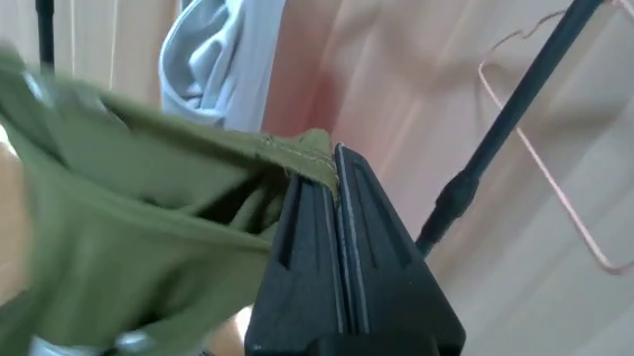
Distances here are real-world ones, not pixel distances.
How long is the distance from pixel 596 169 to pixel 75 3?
3.495 ft

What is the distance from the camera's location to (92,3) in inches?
30.50

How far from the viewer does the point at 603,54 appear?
0.500 meters

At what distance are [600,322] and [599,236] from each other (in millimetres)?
183

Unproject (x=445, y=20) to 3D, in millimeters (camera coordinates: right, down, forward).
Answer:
(193, -238, 546)

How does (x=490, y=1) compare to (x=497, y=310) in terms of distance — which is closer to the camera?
(x=490, y=1)

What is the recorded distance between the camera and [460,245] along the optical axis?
2.245ft

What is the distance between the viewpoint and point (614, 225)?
1.908 ft

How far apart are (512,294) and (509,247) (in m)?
0.105

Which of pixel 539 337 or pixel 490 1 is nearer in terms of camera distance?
pixel 490 1

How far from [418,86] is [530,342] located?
0.553 m

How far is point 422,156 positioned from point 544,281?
1.038 feet

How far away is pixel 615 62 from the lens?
19.67 inches

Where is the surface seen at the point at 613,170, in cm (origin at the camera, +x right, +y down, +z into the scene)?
(44.5, -1.1, 55.1)

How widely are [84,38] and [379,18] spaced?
2.294ft

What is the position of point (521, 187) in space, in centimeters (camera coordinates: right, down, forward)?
(33.6, 1.6, 60.3)

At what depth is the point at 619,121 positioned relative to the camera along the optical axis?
52.7cm

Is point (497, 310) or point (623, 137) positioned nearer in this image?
point (623, 137)

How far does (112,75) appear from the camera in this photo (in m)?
0.815

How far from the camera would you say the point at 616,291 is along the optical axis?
0.625 metres

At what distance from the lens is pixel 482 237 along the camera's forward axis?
2.177 ft
